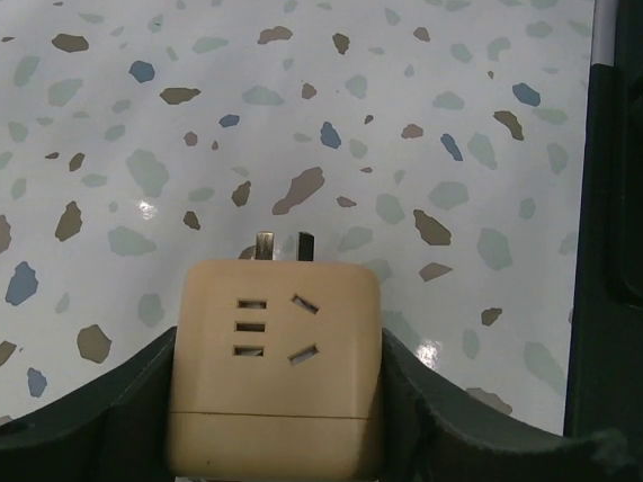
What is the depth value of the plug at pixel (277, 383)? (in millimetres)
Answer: 111 millimetres
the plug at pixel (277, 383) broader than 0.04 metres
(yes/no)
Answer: yes
